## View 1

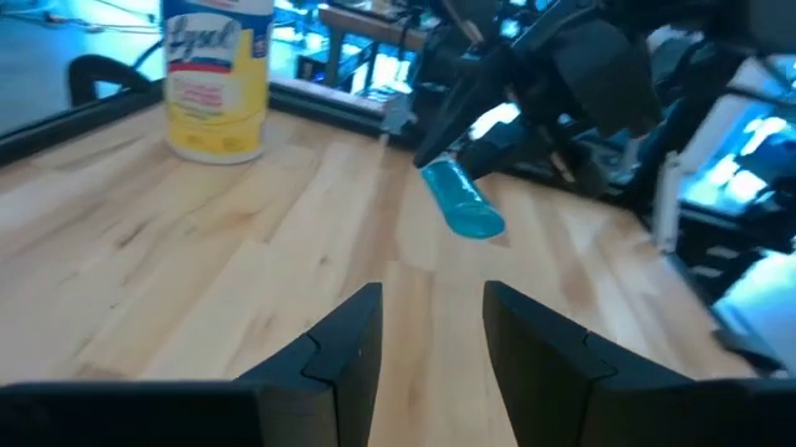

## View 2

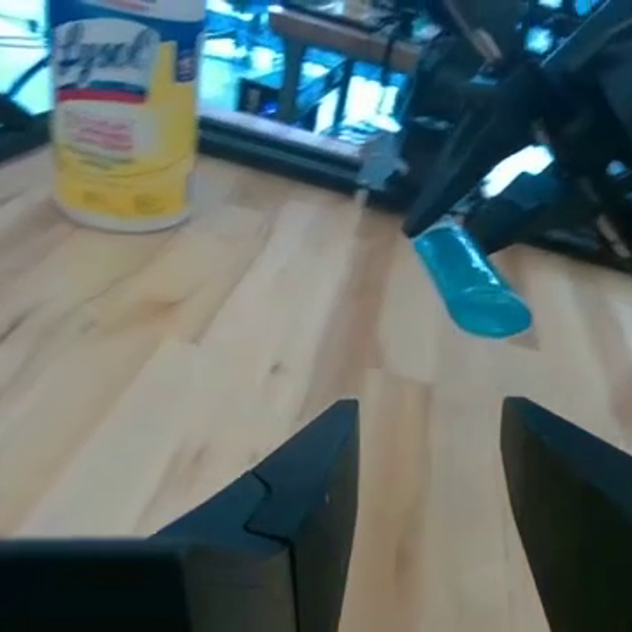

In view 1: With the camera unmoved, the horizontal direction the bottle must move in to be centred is right.
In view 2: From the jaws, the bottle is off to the left as seen in the photo.
